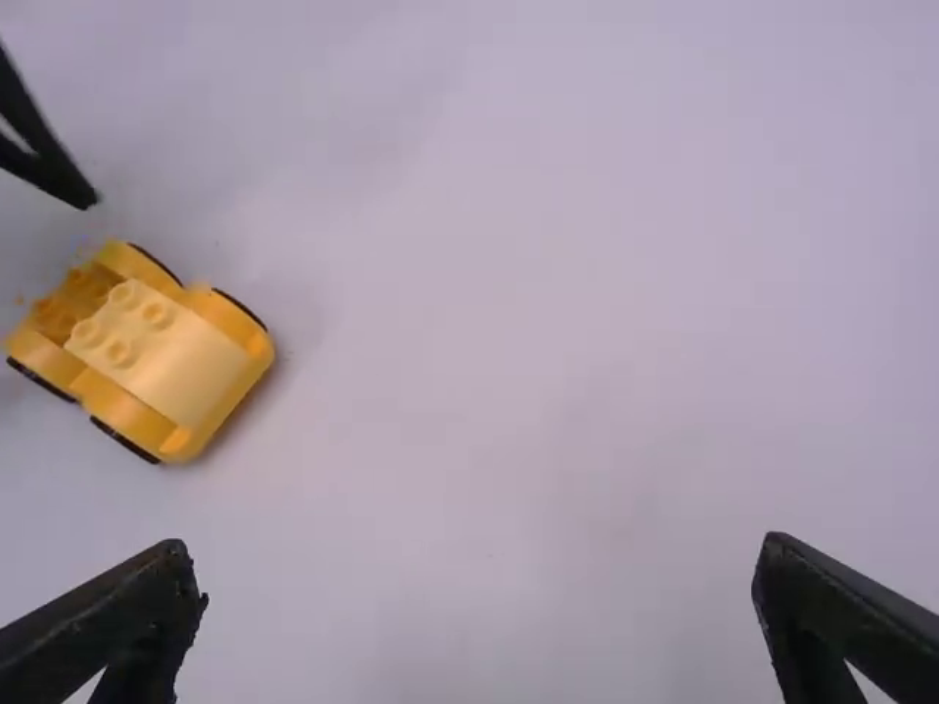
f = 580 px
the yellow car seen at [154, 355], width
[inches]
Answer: 2.1 inches
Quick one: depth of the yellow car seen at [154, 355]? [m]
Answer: 0.180 meters
